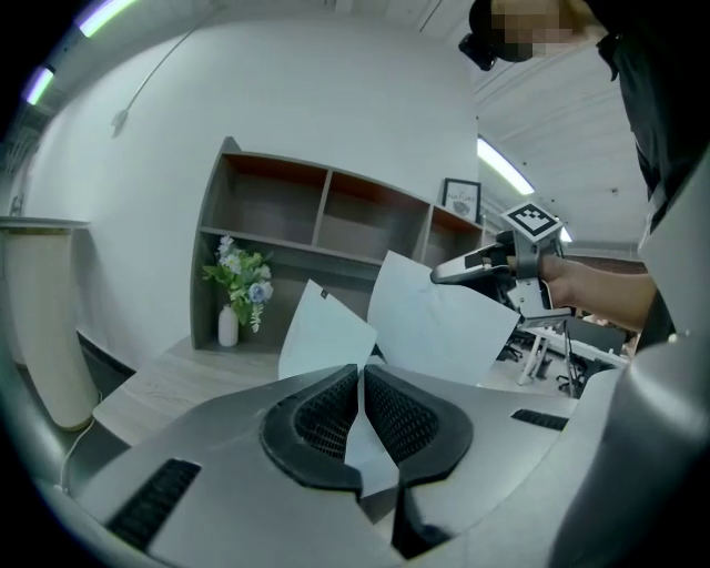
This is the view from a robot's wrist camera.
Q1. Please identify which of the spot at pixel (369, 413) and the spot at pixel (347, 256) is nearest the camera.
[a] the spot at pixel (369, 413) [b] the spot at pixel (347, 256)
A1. a

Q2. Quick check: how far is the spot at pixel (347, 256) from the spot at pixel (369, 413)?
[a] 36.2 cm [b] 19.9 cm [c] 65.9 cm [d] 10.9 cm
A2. a

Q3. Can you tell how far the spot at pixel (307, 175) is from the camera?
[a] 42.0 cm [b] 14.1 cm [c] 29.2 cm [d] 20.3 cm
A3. a

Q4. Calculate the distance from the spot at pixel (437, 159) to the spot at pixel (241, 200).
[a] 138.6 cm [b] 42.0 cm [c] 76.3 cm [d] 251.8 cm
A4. c

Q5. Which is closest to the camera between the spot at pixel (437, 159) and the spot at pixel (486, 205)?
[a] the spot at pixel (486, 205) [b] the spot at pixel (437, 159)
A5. b

